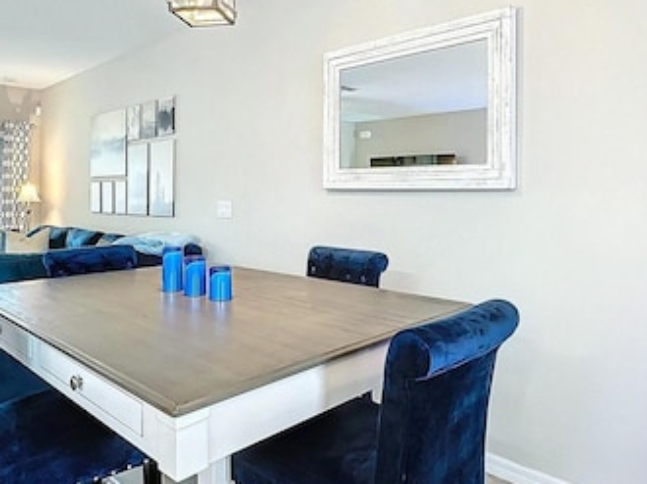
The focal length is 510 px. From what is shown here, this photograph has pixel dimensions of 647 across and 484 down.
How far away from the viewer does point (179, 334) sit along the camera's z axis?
1.42 m

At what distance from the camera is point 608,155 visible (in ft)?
6.68

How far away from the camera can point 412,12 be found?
8.48 ft

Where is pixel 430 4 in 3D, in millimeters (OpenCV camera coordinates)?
(543, -1218, 2505)

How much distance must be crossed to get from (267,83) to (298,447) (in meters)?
2.66

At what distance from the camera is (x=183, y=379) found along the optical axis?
3.58 feet

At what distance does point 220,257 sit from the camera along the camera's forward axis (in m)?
3.94

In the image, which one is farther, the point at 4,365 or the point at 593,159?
the point at 4,365

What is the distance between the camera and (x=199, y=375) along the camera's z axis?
1.12 metres

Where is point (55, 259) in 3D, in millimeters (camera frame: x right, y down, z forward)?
(-1277, 72, 2451)

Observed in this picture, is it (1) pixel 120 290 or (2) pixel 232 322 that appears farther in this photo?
(1) pixel 120 290

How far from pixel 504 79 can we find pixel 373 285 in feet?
3.62

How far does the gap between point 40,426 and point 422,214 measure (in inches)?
73.4

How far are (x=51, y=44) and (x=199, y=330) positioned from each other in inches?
174

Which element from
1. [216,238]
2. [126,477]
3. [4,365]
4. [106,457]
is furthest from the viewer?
[216,238]

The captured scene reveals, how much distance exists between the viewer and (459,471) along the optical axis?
4.09ft

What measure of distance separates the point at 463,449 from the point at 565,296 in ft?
3.96

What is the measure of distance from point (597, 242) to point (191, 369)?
1712 millimetres

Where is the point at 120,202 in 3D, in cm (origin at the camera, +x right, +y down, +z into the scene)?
(-205, -42, 513)

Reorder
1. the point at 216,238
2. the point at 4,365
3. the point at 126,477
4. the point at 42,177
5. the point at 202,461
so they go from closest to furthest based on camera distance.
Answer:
the point at 202,461
the point at 126,477
the point at 4,365
the point at 216,238
the point at 42,177

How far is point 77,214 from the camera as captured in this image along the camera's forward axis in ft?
19.7

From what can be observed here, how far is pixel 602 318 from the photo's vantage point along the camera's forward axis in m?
2.11

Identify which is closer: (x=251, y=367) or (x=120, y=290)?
(x=251, y=367)
